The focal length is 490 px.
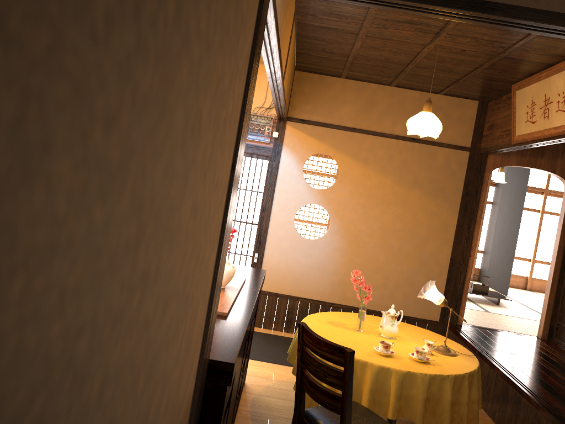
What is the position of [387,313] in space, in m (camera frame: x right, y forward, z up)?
(0.79, 3.69, -0.88)

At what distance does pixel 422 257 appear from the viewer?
5688 millimetres

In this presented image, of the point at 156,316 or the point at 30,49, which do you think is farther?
the point at 156,316

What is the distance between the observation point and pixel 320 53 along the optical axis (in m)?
4.83

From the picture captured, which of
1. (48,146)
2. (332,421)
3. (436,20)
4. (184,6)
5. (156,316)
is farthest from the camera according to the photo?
(436,20)

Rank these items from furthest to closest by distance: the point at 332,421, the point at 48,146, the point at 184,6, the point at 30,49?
the point at 332,421 > the point at 184,6 > the point at 48,146 > the point at 30,49

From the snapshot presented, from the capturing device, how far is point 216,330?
2308mm

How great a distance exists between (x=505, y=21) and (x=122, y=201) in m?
1.70

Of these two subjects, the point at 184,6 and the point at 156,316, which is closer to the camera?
the point at 184,6

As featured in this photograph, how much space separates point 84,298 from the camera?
603mm

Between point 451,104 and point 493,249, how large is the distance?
4.80 metres

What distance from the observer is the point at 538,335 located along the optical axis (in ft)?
18.9

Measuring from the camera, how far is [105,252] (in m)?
0.65

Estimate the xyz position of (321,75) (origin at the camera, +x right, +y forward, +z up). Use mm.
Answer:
(457, 5668, 1412)

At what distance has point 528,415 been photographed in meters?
3.68

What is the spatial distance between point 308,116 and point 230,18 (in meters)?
4.49

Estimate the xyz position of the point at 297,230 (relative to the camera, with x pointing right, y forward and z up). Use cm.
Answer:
(51, 1647, -110)

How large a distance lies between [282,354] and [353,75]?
3.12m

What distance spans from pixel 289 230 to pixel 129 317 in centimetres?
493

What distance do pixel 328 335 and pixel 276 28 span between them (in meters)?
2.16

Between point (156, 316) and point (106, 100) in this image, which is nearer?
point (106, 100)

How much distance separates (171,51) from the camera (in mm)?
784

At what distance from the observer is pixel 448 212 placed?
5.67 metres
